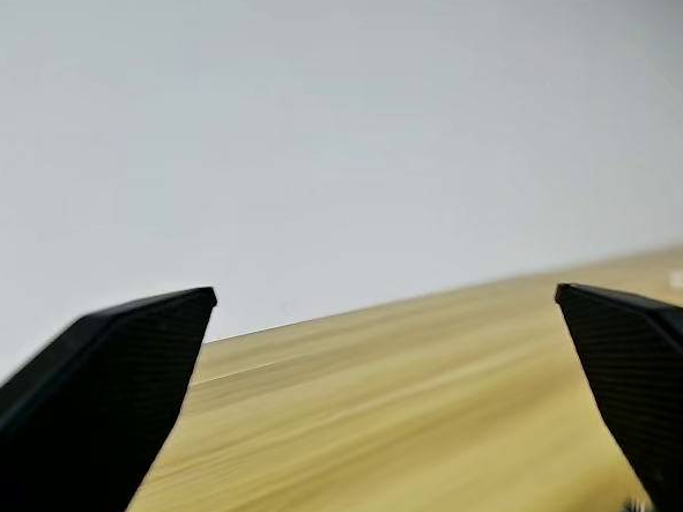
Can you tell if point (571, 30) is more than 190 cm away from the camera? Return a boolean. false
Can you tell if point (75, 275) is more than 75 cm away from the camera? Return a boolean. false
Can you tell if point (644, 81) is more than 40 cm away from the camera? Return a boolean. true
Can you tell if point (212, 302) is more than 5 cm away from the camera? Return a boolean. true
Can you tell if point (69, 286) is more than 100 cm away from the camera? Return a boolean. false
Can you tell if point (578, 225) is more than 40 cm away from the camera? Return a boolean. true
